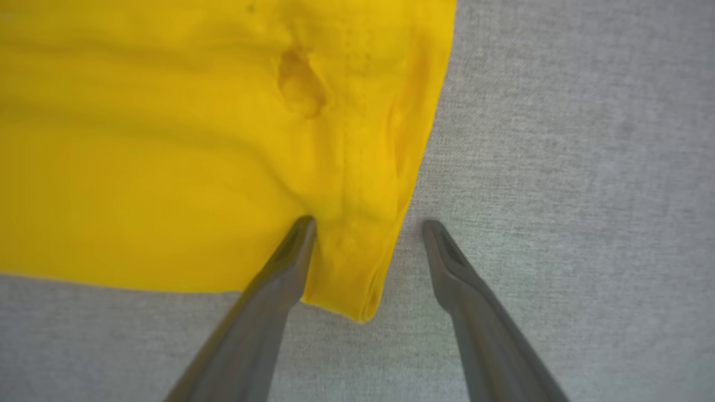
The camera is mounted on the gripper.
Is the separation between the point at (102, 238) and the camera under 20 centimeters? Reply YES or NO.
YES.

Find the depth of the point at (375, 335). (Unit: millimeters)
106 millimeters.

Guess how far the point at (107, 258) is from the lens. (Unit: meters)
0.094 meters.

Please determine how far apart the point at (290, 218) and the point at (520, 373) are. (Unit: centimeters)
7.4 centimeters.

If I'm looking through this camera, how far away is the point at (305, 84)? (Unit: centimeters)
8.4 centimeters.

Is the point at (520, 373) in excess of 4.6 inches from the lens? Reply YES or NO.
NO.

